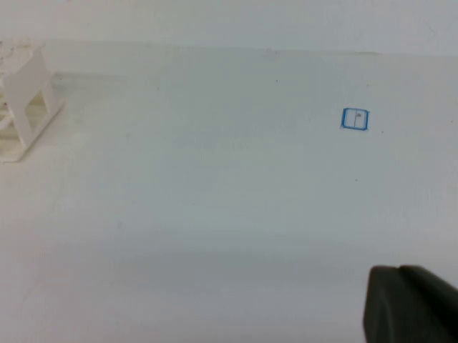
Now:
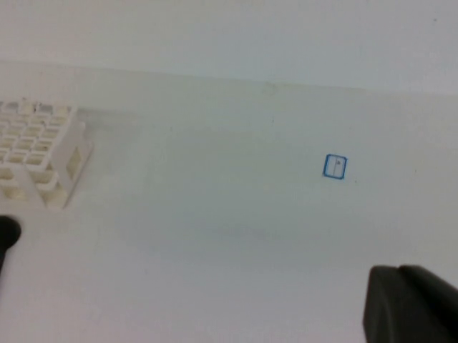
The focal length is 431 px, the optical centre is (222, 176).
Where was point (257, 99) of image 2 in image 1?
[258, 63]
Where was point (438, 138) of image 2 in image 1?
out of view
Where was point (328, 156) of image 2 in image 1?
[345, 109]
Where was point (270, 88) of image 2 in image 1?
[272, 54]
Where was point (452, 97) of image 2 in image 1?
out of view
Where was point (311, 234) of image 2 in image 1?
[334, 183]
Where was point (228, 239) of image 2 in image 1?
[228, 189]
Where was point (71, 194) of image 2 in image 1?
[31, 148]
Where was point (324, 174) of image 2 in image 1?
[343, 126]
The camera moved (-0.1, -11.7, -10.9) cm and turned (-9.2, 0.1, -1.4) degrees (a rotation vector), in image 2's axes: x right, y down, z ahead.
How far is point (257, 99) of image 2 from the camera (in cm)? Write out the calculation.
In image 1: (258, 63)
Lens distortion: small
Without the rotation = (258, 63) rotated by (9.2, -0.1, 1.4) degrees = (263, -14)
Disparity in y = -14 - 99 = -113 px
Pixels from centre = -14 - 176 = -190 px
Depth = (focal length * move down - pixels from centre * move ahead) / disparity = (431 * (-11.7) - (-190) * (-10.9)) / (-113) = (-5042.7 - 2071) / (-113) = -7113.7 / (-113) = 63.0 cm
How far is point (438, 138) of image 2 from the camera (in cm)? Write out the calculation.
In image 1: out of view, so can't triangulate
Depth ≈ 59.3 cm
